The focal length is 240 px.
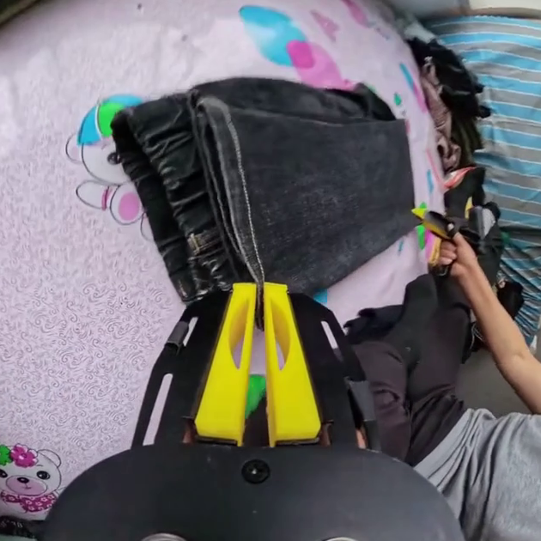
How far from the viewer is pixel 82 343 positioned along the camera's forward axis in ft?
0.623

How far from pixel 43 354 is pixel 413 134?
1.104m

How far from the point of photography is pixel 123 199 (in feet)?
0.698

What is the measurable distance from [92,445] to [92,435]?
0.015 m

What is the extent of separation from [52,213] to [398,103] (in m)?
0.952

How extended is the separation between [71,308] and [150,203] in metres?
0.132

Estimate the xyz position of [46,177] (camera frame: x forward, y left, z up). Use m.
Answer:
(0.160, 0.211, 0.096)

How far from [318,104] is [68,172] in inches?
14.55

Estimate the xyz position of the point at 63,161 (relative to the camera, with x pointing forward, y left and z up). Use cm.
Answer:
(16.8, 19.9, 11.3)

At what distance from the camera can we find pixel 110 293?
209mm

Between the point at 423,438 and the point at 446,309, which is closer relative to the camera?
the point at 423,438

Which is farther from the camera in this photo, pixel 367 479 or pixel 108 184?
pixel 108 184

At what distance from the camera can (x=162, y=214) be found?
8.79 inches

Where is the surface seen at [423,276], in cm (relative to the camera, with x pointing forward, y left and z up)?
(61.7, -44.1, -0.9)

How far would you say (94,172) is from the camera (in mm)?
191

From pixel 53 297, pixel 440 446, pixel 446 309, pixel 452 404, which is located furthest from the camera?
pixel 446 309

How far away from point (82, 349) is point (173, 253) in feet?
0.461

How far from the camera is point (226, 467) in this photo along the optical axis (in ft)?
0.142

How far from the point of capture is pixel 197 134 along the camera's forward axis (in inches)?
7.76

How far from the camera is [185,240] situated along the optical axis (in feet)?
0.775

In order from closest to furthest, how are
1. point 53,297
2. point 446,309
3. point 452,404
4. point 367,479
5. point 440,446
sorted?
point 367,479, point 53,297, point 440,446, point 452,404, point 446,309

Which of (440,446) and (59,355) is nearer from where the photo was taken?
(59,355)

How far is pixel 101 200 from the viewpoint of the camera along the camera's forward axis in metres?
0.199
